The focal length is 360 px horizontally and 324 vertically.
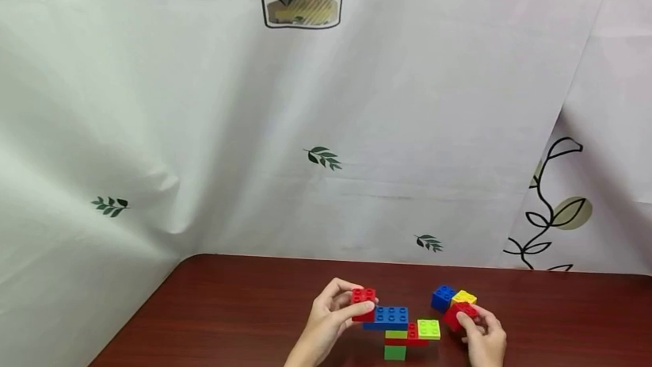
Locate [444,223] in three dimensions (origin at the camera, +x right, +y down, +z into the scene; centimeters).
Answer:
(22.6, 8.3, 66.6)

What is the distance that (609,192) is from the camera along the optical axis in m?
0.551

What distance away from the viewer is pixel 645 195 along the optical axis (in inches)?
20.02

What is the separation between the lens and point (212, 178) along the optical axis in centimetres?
69.1

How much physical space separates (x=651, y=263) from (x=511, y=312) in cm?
29.9

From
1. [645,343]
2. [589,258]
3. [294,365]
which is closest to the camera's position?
[294,365]

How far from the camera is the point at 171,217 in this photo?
71.1 cm

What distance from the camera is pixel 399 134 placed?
0.583 metres

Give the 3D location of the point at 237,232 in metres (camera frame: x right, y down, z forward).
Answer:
(-0.175, 0.110, 0.757)

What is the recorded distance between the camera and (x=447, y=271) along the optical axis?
665 millimetres

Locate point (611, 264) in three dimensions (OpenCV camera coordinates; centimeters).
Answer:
(56.3, 17.4, 63.0)

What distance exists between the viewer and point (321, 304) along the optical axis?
1.578ft

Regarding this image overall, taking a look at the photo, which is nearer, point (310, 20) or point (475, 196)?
point (310, 20)

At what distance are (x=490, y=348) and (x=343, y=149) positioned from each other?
404 mm

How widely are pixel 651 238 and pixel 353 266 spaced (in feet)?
1.750

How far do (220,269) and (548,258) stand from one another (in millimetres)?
671

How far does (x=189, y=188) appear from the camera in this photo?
0.696 metres

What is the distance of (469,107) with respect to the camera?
0.536 metres

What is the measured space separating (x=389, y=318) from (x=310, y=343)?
11.9 centimetres

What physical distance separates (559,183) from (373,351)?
44.4cm

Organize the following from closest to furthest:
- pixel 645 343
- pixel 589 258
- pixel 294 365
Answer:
pixel 294 365 → pixel 645 343 → pixel 589 258

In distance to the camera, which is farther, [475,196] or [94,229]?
[475,196]

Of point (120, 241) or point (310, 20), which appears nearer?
point (310, 20)
